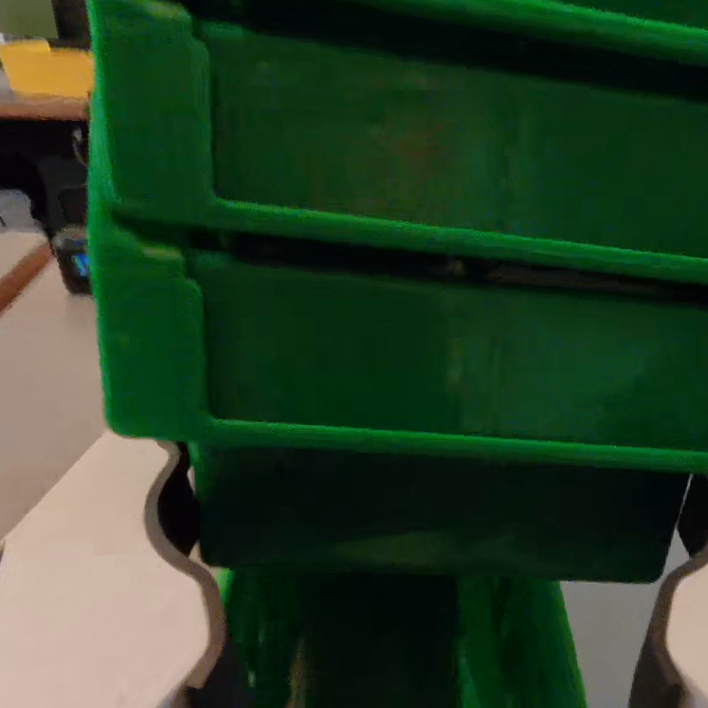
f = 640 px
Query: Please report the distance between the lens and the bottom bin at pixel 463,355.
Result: 0.085m
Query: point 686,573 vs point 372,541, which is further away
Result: point 372,541
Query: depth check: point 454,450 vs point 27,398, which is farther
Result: point 27,398
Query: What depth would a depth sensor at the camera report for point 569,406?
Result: 0.085m
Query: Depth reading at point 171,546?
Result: 0.089m
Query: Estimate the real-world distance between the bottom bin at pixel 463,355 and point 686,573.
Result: 0.041m
